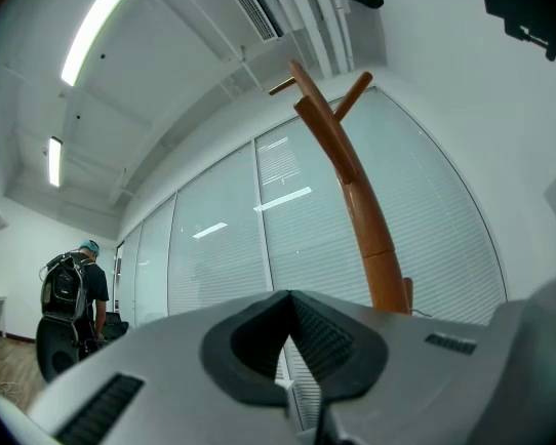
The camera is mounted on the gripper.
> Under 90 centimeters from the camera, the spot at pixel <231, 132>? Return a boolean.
false
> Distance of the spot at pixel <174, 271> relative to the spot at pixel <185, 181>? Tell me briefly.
roughly 83.1 centimeters
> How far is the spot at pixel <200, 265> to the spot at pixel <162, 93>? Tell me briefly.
134.7 centimeters or so.
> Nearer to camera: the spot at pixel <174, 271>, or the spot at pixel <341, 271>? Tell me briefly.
The spot at pixel <341, 271>, I think.
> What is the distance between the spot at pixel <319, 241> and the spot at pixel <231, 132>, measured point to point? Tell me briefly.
About 118.3 centimeters, straight-line.
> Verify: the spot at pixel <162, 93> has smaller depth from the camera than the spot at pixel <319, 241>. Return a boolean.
false
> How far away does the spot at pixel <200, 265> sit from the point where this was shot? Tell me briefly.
Roughly 101.7 centimeters.
